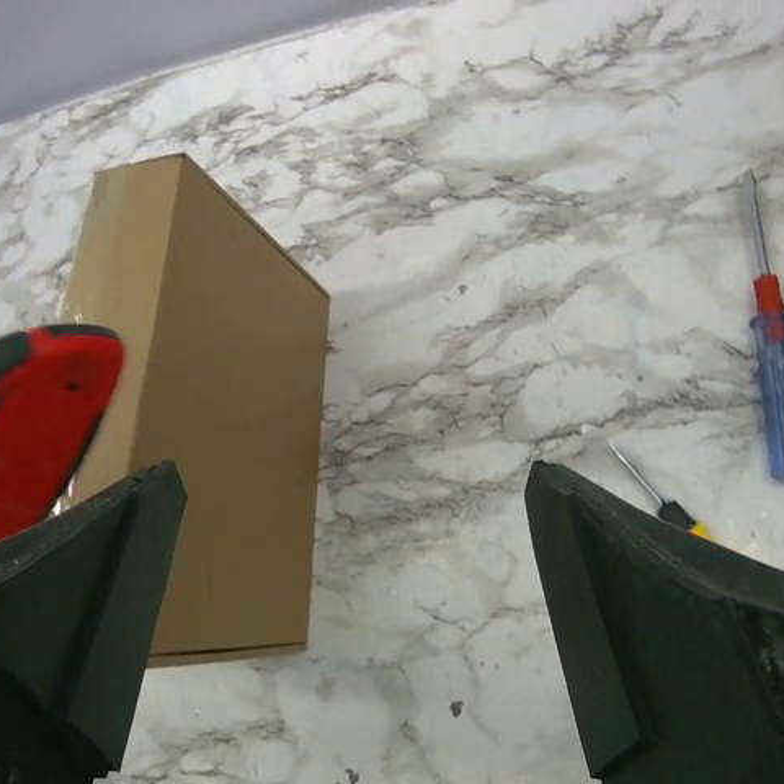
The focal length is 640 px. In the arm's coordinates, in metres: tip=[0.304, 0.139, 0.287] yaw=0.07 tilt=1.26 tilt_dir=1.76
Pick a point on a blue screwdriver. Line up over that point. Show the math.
Blue screwdriver: pixel (783, 384)
Going straight down, the gripper lands at: (536, 580)
Error right in the picture: about 0.149 m
Error up in the picture: about 0.095 m
Picture right, in the arm's axes = (cos(yaw), sin(yaw)) = (cos(0.07), sin(0.07)) = (0.998, 0.070)
Picture up, in the arm's axes = (-sin(yaw), cos(yaw)) = (-0.070, 0.998)
Move = error right * picture right + error up * picture up = 0.149 * (0.998, 0.070) + 0.095 * (-0.070, 0.998) = (0.142, 0.105) m
New position = tip + move = (0.304, 0.139) + (0.142, 0.105) = (0.446, 0.244) m
Distance to move = sqrt(0.142^2 + 0.105^2) = 0.177 m
Already lined up (within 0.02 m)? 0.177 >= 0.02, so no
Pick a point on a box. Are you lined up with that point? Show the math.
Box: pixel (219, 319)
Going straight down, the gripper lands at: (536, 580)
Error right in the picture: about -0.141 m
Error up in the picture: about 0.138 m
Picture right, in the arm's axes = (cos(yaw), sin(yaw)) = (cos(0.07), sin(0.07)) = (0.998, 0.070)
Picture up, in the arm's axes = (-sin(yaw), cos(yaw)) = (-0.070, 0.998)
Move = error right * picture right + error up * picture up = -0.141 * (0.998, 0.070) + 0.138 * (-0.070, 0.998) = (-0.150, 0.128) m
New position = tip + move = (0.304, 0.139) + (-0.150, 0.128) = (0.154, 0.267) m
Distance to move = sqrt((-0.150)^2 + 0.128^2) = 0.197 m
Lined up (within 0.02 m)? 0.197 >= 0.02, so no
